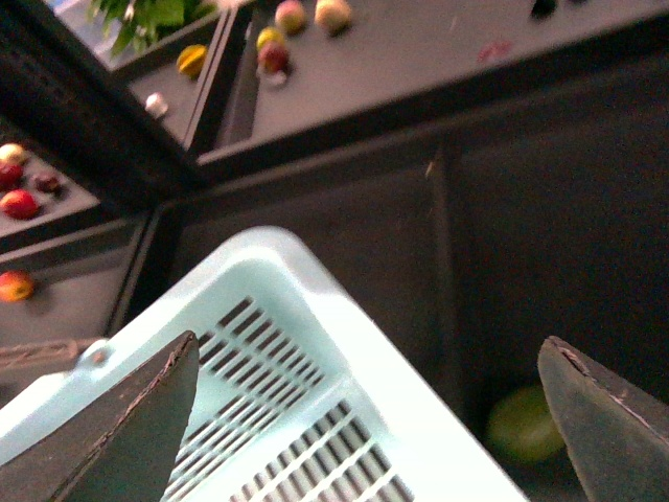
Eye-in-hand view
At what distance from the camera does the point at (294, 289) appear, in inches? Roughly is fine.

9

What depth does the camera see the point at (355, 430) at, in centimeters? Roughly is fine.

37

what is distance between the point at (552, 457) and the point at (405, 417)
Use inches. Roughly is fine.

3

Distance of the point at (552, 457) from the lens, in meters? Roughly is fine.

0.09

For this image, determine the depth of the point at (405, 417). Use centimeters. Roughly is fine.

16

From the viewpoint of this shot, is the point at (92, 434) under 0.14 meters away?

yep

